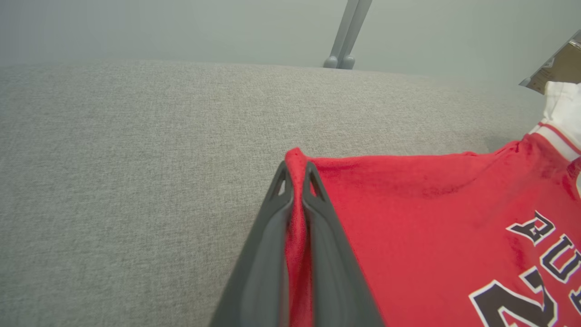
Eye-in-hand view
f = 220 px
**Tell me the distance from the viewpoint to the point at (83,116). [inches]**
6.9 inches.

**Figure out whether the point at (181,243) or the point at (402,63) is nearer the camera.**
The point at (181,243).

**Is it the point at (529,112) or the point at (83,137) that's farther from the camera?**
The point at (529,112).

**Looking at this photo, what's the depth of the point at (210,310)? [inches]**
4.5 inches.

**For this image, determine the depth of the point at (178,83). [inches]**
8.7 inches.

